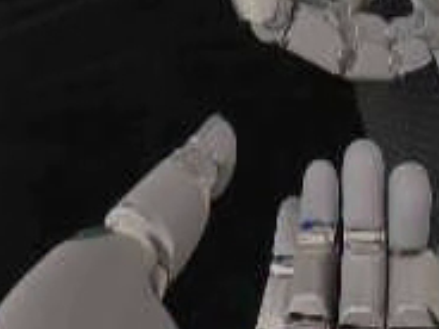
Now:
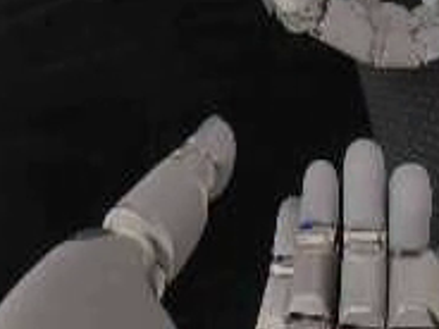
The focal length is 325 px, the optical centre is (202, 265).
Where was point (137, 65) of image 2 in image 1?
[134, 75]
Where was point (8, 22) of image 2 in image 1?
[6, 30]
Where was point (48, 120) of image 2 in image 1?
[46, 129]
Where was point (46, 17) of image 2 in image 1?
[44, 26]
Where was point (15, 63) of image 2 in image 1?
[13, 71]
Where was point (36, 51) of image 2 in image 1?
[34, 59]
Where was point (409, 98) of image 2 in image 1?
[405, 115]
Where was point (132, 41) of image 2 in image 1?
[129, 51]
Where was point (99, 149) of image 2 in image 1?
[95, 159]
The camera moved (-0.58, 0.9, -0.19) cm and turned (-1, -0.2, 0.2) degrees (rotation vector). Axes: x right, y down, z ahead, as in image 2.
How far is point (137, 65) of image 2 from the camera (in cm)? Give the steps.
Same point in image 1: (134, 75)
Lens distortion: too large to triangulate
Depth ≈ 83.2 cm
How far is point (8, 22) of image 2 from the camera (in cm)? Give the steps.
Same point in image 1: (6, 30)
Lens distortion: too large to triangulate
Depth ≈ 103.1 cm
